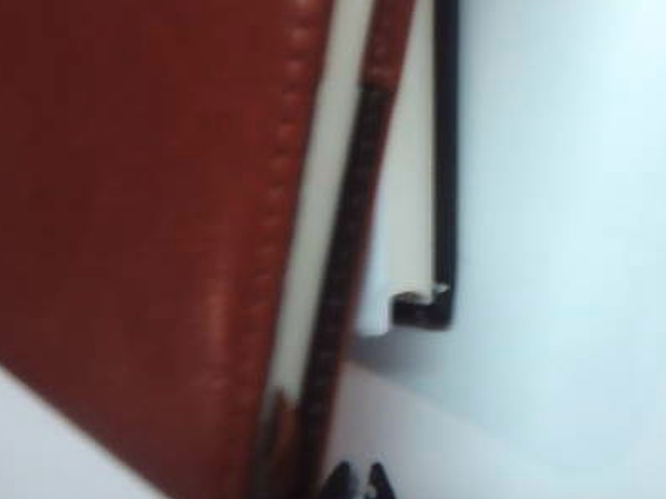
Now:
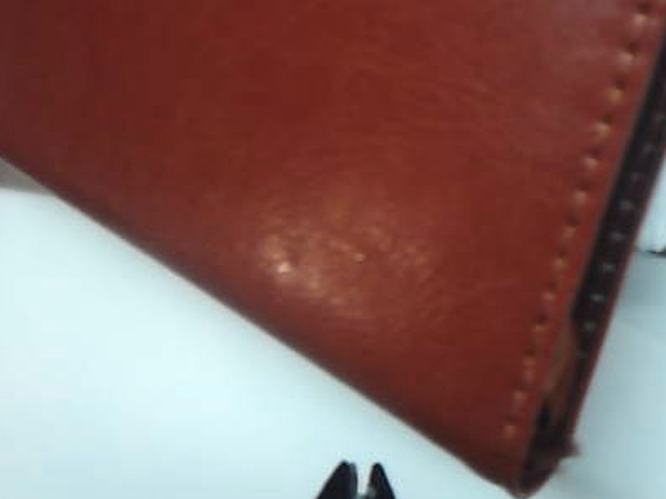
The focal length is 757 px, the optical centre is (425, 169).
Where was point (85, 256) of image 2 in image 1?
hidden
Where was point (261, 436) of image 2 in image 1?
out of view
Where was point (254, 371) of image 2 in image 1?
hidden
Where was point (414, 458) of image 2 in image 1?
out of view
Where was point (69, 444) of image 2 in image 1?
out of view
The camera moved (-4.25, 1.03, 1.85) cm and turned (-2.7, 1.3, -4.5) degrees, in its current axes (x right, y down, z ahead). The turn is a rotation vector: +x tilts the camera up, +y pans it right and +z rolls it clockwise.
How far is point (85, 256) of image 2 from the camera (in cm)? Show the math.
In image 1: hidden, so can't triangulate
Depth by eye ≈ 21.8 cm
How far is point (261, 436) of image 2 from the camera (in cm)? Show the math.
In image 1: out of view, so can't triangulate
Depth by eye ≈ 17.5 cm
